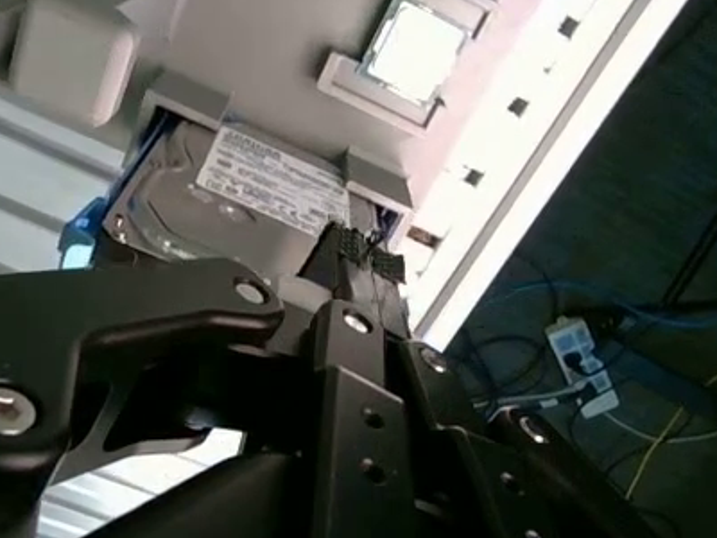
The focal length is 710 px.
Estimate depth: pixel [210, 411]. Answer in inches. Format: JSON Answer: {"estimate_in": 4.2}
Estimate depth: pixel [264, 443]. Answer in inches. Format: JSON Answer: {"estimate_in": 4.3}
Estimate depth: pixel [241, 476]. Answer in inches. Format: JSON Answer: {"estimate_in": 3.2}
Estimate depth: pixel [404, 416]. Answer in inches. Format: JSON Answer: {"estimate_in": 3.9}
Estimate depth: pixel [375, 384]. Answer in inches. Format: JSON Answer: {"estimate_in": 4.3}
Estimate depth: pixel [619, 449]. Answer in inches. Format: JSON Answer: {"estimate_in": 57.6}
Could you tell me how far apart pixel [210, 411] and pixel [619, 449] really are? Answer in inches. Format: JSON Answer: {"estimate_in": 59.4}
